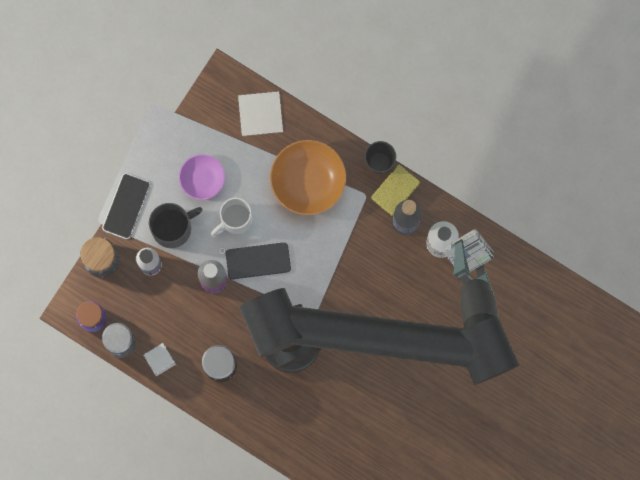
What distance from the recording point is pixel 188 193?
5459 millimetres

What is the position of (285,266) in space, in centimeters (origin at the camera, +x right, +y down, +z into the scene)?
(-7.8, 6.0, 545.0)

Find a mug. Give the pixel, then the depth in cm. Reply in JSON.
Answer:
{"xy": [234, 217], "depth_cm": 547.0}

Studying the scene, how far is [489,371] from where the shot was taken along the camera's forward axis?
15.932 ft

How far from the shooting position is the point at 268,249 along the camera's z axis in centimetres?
545.6

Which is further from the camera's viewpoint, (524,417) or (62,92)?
(62,92)

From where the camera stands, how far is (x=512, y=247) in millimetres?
5467

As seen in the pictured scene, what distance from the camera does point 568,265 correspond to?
6.347 metres

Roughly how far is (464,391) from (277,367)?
42.3 centimetres

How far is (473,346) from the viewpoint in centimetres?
486.8

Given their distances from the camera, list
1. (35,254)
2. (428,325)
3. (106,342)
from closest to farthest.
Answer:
(428,325) < (106,342) < (35,254)

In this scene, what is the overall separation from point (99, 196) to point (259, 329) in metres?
1.636

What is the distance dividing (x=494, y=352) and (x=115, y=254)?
974 mm

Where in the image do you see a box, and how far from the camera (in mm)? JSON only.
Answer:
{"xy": [472, 250], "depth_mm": 5113}

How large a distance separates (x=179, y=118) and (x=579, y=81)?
4.475 ft

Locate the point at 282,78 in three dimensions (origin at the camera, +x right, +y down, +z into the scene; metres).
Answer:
(-0.099, -0.428, 6.417)

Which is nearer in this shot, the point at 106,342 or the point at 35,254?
the point at 106,342

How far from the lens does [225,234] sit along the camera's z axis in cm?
546.9

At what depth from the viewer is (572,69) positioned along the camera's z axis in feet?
21.063
